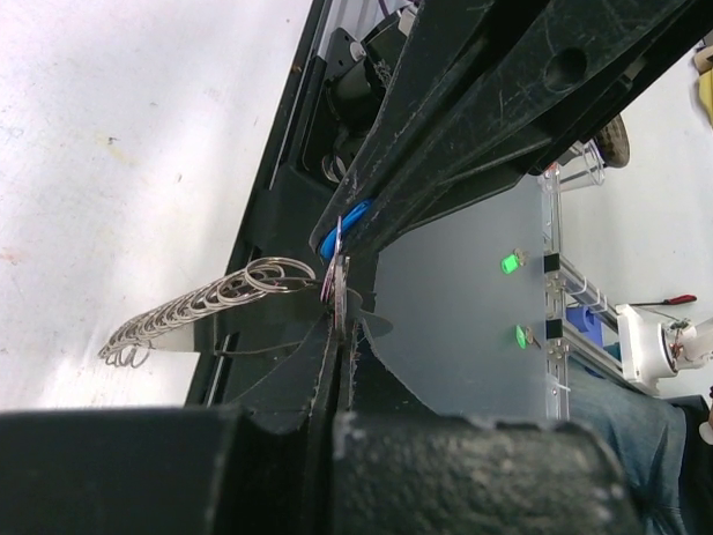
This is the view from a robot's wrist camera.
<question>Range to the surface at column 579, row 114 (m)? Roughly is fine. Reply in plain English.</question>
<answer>I'd say 0.13 m.</answer>
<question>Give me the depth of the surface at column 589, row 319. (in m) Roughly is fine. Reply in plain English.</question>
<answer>About 0.81 m from the camera.</answer>
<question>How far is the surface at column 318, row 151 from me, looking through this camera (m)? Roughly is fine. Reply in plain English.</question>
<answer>The surface at column 318, row 151 sits about 0.44 m away.</answer>
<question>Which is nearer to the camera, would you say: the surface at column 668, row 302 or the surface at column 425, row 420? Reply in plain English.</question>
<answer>The surface at column 425, row 420 is the nearer one.</answer>
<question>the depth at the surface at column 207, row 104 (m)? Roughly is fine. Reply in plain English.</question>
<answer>Somewhere near 0.37 m.</answer>
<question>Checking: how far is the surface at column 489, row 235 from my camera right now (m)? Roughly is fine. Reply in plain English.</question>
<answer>That's 0.65 m.</answer>
